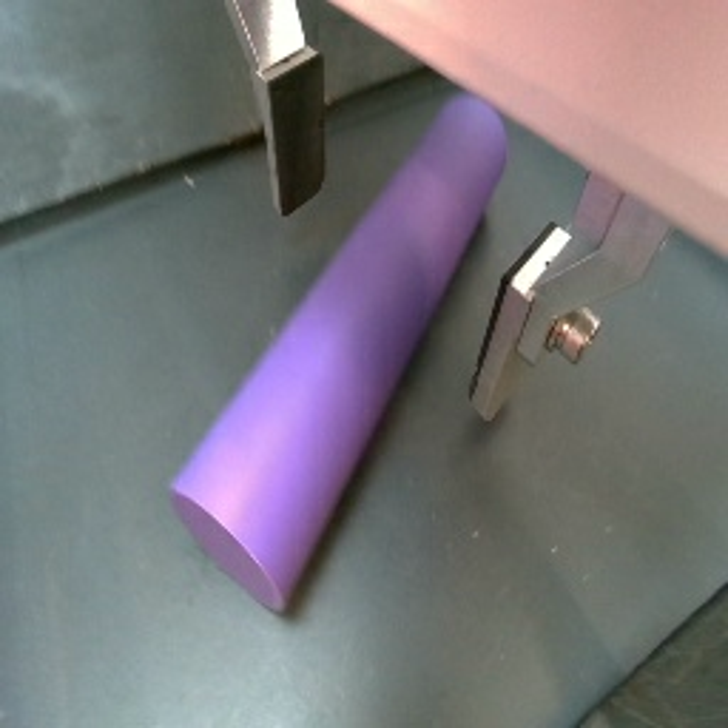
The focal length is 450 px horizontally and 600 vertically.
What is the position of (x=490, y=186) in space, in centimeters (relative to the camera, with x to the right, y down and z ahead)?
(5.5, -5.5, 18.0)

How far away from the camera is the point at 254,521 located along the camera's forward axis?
0.094 meters

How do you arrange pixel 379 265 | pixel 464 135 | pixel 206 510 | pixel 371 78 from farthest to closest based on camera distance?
pixel 371 78, pixel 464 135, pixel 379 265, pixel 206 510

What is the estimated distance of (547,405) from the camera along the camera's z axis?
138 millimetres

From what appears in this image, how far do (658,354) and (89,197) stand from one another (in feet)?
0.740

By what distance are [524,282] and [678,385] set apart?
0.072m

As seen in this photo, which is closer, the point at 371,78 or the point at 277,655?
the point at 277,655

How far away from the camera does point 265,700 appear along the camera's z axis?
0.100 m

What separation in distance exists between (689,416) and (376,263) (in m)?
0.103

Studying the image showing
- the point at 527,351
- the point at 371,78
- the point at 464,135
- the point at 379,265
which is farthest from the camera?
the point at 371,78

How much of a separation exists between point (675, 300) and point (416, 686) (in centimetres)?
13.9

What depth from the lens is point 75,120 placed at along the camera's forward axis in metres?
0.183

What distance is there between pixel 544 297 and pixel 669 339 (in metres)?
0.078

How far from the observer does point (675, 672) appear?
0.274 feet

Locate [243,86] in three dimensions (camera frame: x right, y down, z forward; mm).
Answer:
(-52, -98, 205)

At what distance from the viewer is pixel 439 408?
0.139m

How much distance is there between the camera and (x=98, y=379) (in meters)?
0.146

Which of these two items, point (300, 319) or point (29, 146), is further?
point (29, 146)

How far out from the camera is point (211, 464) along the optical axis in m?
0.099

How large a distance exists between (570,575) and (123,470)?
0.409 feet

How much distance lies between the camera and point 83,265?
0.175 m

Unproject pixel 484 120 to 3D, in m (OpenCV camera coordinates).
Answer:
(0.054, -0.076, 0.183)

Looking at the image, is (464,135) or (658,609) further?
(464,135)
